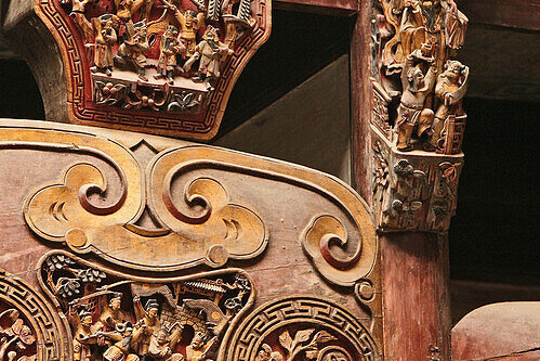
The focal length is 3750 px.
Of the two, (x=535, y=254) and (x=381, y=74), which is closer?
(x=381, y=74)

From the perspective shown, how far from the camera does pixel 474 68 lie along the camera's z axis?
1562 cm

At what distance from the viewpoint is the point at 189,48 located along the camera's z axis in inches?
470

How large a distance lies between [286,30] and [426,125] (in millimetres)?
2206

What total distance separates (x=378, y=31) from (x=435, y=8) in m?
0.24

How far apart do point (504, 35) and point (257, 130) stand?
1.33m

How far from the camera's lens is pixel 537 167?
16802 mm

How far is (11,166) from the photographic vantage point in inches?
450

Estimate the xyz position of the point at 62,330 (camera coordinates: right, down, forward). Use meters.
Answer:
(-0.62, 0.45, 11.27)

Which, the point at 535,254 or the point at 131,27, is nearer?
the point at 131,27

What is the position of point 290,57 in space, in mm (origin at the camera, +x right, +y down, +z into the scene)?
(79, -473, 14543)

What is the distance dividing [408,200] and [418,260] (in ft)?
0.75

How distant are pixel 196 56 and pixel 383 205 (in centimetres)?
82

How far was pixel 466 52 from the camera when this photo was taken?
49.6ft

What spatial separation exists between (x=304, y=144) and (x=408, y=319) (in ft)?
9.18

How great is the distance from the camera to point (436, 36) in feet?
40.0

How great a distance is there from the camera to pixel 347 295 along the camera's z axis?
39.8 feet

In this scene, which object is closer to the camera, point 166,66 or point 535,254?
point 166,66

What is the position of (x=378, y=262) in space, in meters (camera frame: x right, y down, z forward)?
(0.35, 0.27, 12.25)

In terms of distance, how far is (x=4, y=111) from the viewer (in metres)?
16.1

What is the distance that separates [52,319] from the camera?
11.3 meters
